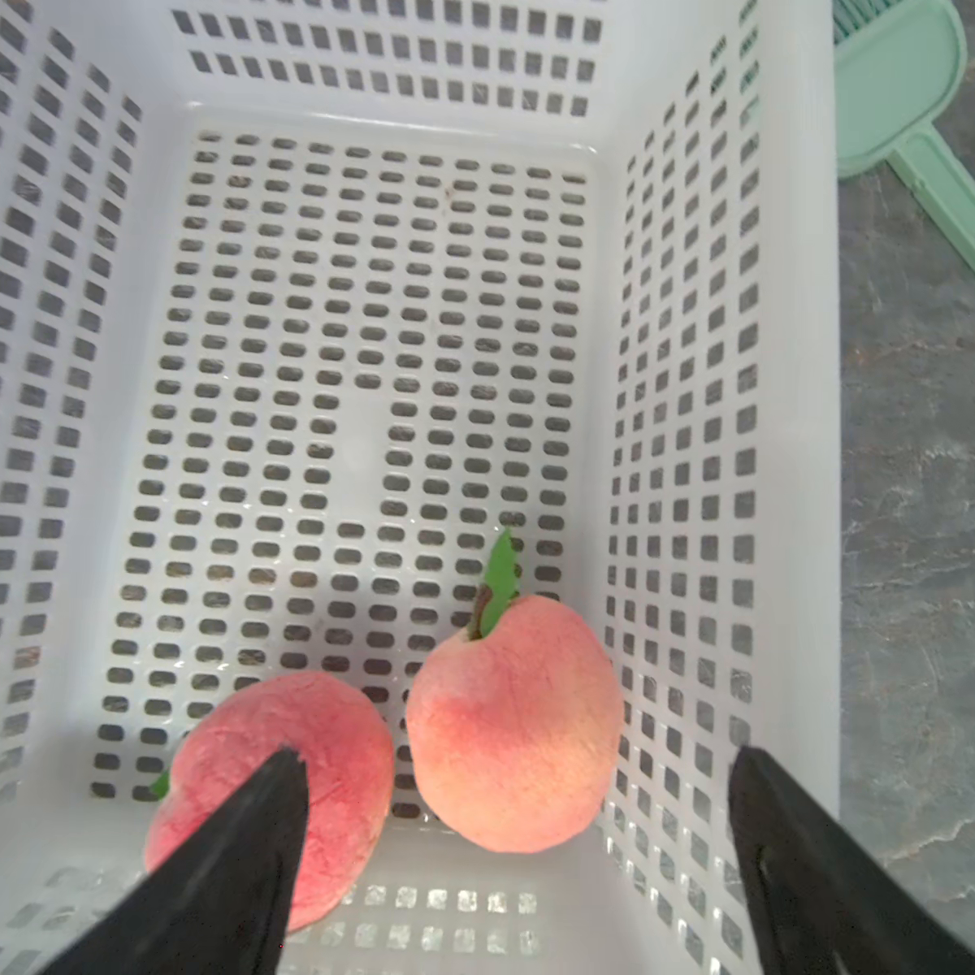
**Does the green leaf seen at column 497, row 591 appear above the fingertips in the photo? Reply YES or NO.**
YES

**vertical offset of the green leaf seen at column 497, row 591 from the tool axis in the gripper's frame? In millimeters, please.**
29 mm down

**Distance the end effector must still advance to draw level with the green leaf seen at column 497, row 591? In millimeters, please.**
Around 88 mm

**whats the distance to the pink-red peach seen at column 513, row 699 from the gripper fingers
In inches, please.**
Around 2.3 in

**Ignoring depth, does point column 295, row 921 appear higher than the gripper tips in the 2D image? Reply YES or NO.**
NO

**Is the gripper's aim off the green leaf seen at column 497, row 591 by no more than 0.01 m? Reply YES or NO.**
NO

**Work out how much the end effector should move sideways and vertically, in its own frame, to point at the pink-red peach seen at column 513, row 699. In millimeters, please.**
1 mm to the left; 34 mm down

